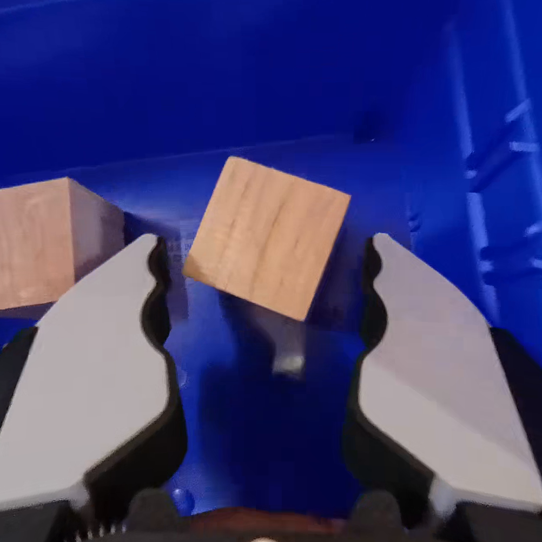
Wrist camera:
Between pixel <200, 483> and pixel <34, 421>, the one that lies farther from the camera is pixel <200, 483>.
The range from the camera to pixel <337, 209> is 12.3 centimetres.
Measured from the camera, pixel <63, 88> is 13.1 centimetres away.
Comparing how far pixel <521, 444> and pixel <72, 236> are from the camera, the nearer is pixel <521, 444>.
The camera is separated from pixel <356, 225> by 16.1 centimetres.
